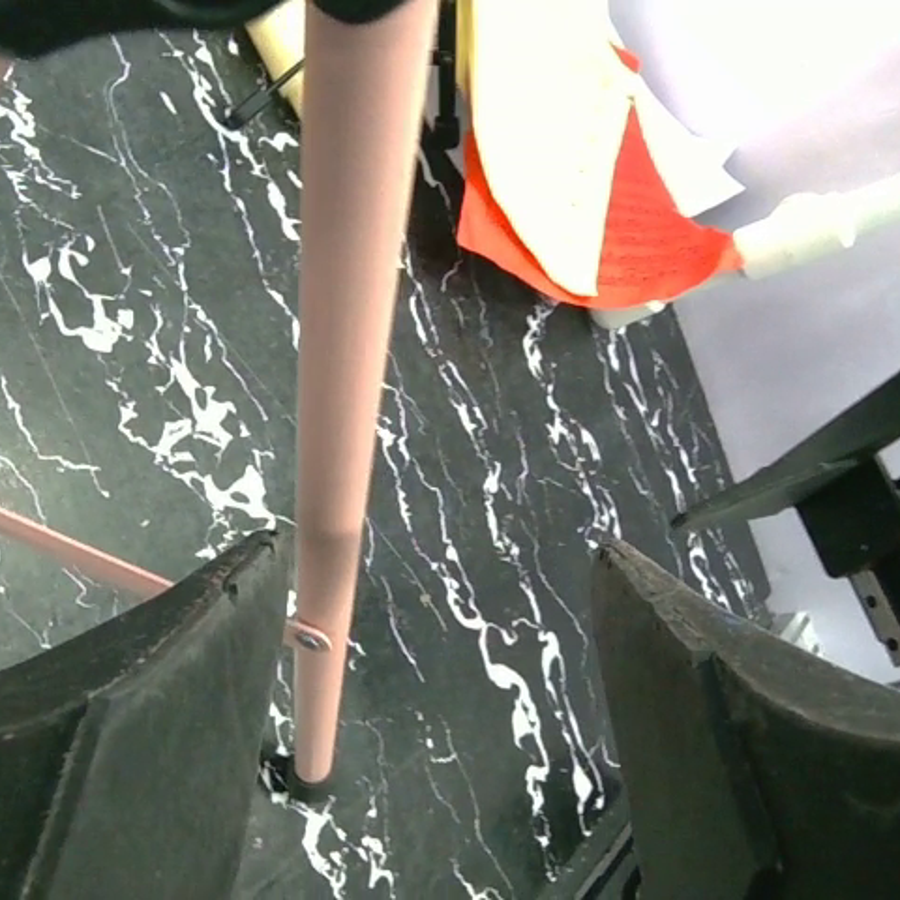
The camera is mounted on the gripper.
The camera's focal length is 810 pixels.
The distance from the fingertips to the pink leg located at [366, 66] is 9 centimeters.
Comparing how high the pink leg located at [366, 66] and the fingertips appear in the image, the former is higher.
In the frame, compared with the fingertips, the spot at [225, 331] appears higher.
